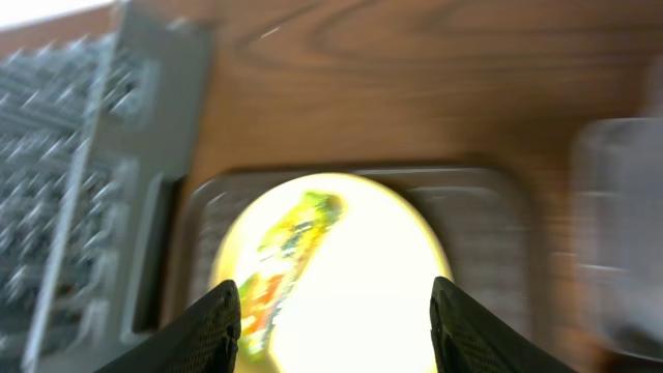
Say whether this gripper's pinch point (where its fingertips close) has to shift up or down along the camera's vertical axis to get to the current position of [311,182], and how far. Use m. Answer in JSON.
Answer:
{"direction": "up", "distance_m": 0.036}

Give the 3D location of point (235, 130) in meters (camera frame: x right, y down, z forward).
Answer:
(-0.093, -0.055, 0.339)

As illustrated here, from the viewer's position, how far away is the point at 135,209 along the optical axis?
0.975 feet

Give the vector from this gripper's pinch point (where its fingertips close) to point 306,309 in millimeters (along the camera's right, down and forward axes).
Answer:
(-17, 63, 170)

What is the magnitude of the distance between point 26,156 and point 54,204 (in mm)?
69

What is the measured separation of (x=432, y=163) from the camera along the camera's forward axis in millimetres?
258

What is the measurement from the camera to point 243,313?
26.9 centimetres

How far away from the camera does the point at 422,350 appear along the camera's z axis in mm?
224

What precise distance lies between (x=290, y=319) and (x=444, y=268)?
12.5 cm

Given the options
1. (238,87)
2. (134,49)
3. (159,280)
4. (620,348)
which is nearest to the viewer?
(620,348)

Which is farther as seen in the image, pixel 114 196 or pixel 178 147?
pixel 178 147

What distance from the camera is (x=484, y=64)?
0.259 m

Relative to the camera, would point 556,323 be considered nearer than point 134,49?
Yes

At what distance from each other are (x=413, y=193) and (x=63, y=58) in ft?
1.181

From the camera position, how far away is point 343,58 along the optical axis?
30.8cm

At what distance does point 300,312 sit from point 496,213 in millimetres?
163

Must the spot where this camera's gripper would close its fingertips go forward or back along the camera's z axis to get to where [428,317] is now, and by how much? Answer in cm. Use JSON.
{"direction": "forward", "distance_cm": 13.2}

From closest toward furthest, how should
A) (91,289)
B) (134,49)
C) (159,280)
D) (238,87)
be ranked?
(91,289), (134,49), (159,280), (238,87)

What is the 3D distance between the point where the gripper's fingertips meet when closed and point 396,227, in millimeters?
156

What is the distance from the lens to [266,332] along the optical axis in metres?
0.266

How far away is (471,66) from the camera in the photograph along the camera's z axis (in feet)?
0.861

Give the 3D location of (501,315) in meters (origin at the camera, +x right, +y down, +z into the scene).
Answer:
(0.113, 0.085, 0.218)

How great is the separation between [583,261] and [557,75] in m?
0.130

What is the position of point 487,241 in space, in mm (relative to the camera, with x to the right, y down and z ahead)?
(109, 39, 230)

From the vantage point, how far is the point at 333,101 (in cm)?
30.3

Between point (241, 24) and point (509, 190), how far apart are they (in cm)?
31.5

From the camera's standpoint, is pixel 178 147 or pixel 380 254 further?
pixel 178 147
